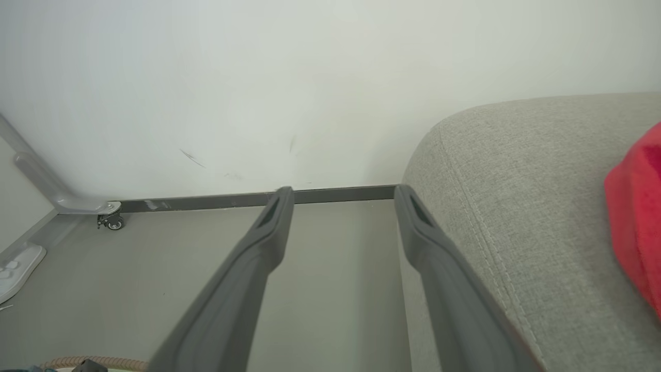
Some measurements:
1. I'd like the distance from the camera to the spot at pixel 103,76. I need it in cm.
48.5 cm
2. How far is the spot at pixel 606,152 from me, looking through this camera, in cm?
16.7 cm
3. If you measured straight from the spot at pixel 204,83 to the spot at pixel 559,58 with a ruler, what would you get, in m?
0.628 m
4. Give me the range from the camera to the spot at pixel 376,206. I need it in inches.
24.6 in
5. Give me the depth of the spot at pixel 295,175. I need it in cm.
61.3 cm
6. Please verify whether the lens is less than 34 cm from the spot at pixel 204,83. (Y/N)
N
